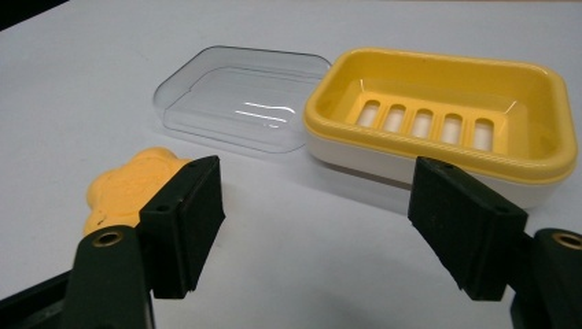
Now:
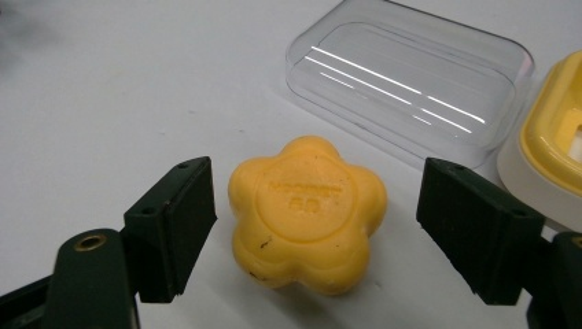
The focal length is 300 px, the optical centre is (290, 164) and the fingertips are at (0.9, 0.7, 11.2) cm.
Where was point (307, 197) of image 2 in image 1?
[137, 185]
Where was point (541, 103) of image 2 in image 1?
[315, 90]
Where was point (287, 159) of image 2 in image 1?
[129, 165]
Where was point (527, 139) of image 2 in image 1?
[305, 115]
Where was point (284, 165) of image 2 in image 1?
[126, 169]
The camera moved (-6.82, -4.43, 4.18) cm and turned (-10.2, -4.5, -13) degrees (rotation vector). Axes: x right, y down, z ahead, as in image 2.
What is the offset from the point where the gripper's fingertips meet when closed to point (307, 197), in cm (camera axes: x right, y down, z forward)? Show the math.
In image 1: (137, 185)
Lens distortion: small
With the camera's turn undone = (137, 185) rotated by (10.2, 4.5, 13) degrees = (169, 100)
Parallax in x = 169 - 307 = -138 px
Pixels from centre = 169 - 290 = -121 px
Depth = (focal length · move right - pixels from centre · move ahead) / parallax = (300 · (-6.82) - (-121) · 4.18) / (-138) = (-2046 - (-505.78)) / (-138) = -1540.22 / (-138) = 11.2 cm
Right of the camera = (x - centre x) · depth / focal length = (307 - 290) · 11.2 / 300 = 0.6 cm
Down from the camera = (y - centre y) · depth / focal length = (197 - 164) · 11.2 / 300 = 1.2 cm
Offset = (right, down, depth) - fingertips = (0.6, 1.2, 11.2) - (0.9, 0.7, 11.2) = (-0.3, 0.5, 0.0) cm
Between the fingers? yes
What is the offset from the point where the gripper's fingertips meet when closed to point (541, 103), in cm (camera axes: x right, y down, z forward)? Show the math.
In image 1: (315, 90)
Lens distortion: small
With the camera's turn undone = (315, 90) rotated by (10.2, 4.5, 13) degrees = (365, 40)
Parallax in x = 365 - 541 = -176 px
Pixels from centre = 365 - 290 = 75 px
Depth = (focal length · move right - pixels from centre · move ahead) / parallax = (300 · (-6.82) - 75 · 4.18) / (-176) = (-2046 - 313.5) / (-176) = -2359.5 / (-176) = 13.4 cm
Right of the camera ≈ 11.4 cm
Down from the camera ≈ -2.8 cm
Offset = (right, down, depth) - fingertips = (11.4, -2.8, 13.4) - (0.9, 0.7, 11.2) = (10.5, -3.5, 2.2) cm
Between the fingers? no
